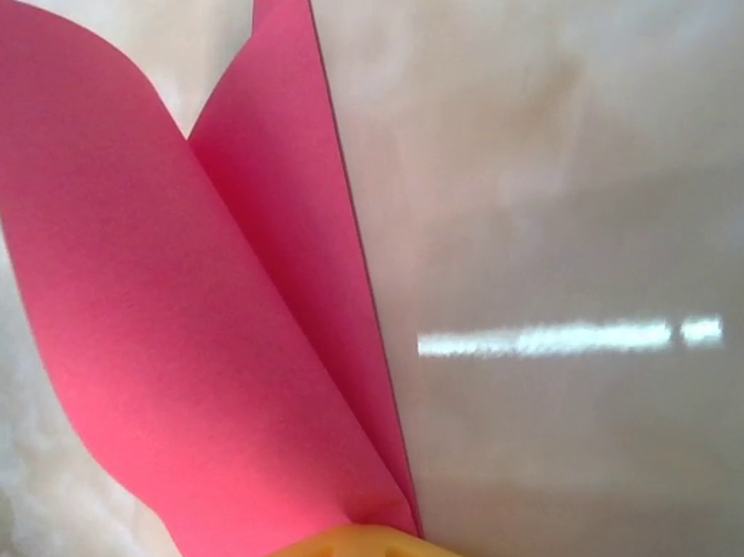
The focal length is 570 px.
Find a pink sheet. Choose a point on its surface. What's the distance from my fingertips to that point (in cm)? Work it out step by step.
Where the fingertips would meet: pixel (364, 553), depth ≈ 9.3 cm
Pink sheet: pixel (211, 377), depth ≈ 8.7 cm
Forward = object depth - fingertip depth = 8.7 - 9.3 = -0.6 cm
Right of the fingertips ≈ -2.4 cm
Down from the fingertips ≈ -3.0 cm
Distance = √(forward² + right² + down²) = √((-0.6)² + (-2.4)² + (-3.0)²) = 3.9 cm
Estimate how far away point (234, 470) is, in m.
0.091
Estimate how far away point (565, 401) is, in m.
0.076
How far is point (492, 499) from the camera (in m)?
0.084
